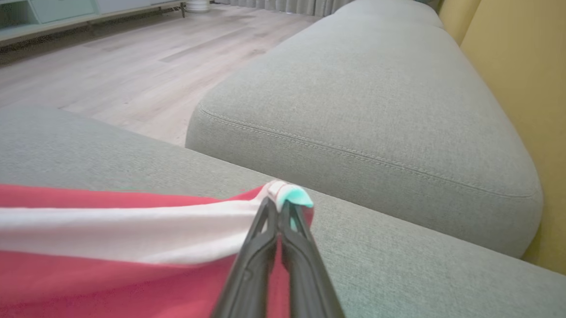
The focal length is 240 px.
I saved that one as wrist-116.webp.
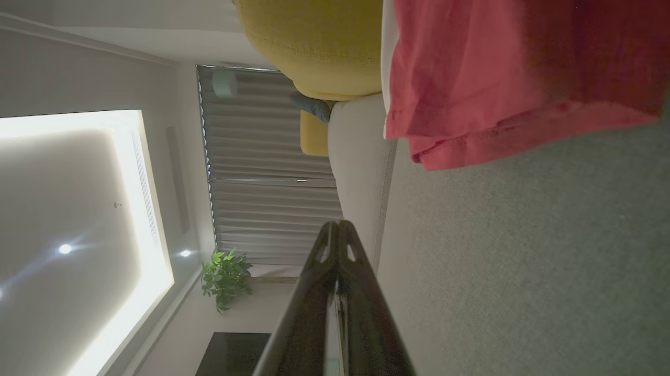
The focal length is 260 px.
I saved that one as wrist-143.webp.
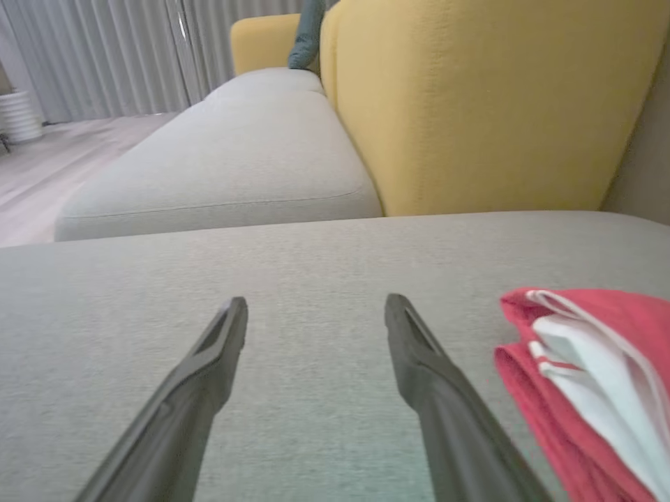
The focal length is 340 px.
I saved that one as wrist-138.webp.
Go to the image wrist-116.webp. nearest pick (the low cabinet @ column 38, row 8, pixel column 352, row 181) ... Pixel column 352, row 181.
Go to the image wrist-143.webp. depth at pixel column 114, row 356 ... 2458 millimetres.
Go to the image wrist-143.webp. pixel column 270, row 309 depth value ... 3374 millimetres.
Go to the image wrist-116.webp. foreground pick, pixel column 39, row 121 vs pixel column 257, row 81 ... Pixel column 39, row 121.
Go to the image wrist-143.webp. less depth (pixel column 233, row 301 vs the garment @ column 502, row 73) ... The garment @ column 502, row 73.
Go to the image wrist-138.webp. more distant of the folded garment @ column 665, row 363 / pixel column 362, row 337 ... Pixel column 362, row 337.
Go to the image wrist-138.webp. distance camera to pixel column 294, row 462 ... 148 millimetres.
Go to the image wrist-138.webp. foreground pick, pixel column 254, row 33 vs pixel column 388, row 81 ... Pixel column 388, row 81.
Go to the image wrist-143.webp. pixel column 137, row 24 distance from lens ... 1517 millimetres.
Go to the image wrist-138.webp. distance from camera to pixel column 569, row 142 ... 459 millimetres.
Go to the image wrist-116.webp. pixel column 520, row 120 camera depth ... 459 millimetres.
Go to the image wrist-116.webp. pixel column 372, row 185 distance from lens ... 321 millimetres.
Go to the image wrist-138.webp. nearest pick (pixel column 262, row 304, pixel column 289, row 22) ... Pixel column 262, row 304.
